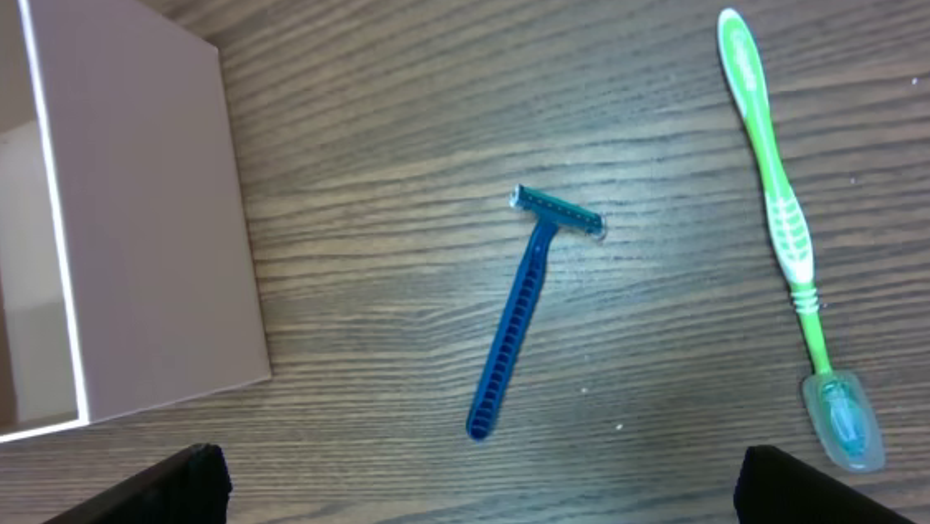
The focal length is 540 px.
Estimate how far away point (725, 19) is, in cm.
22.4
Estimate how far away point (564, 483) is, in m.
0.24
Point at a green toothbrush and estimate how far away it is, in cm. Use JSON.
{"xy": [833, 392], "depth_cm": 19.9}
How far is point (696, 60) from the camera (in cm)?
23.3
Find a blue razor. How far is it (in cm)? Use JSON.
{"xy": [557, 214], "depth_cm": 23.5}
